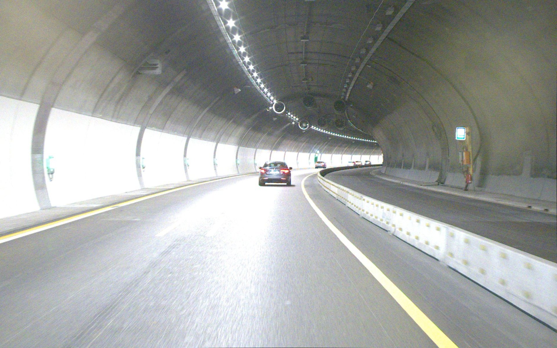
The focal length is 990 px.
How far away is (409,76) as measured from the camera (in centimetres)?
5819

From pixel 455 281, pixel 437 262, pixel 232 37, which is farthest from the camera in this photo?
pixel 232 37

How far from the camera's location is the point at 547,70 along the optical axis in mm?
33670

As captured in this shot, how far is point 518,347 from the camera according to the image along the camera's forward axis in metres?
8.13

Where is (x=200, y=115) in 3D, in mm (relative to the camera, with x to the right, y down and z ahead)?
(-4970, -3559, 64965)

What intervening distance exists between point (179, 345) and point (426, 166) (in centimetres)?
6738

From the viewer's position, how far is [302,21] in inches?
1948

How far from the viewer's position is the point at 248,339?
8.31 meters

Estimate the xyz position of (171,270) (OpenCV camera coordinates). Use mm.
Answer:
(-1426, 1344, 13444)

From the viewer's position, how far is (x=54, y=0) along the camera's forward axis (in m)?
22.8

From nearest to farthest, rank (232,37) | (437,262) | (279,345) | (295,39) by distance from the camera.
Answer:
(279,345), (437,262), (232,37), (295,39)

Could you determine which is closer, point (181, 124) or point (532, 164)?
point (532, 164)

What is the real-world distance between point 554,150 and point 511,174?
7.01 metres

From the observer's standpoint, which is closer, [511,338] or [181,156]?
[511,338]

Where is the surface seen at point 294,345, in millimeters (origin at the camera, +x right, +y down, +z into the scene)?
(147, 1426, 8149)

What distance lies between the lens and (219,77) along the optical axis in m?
57.9

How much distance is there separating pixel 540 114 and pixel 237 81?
101ft

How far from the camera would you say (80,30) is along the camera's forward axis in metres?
26.6

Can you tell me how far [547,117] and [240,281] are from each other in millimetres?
26992

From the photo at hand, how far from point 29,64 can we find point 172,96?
2522 cm

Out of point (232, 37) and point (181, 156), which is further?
point (181, 156)

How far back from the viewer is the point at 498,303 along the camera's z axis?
1052 cm

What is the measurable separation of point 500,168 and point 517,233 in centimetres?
2545
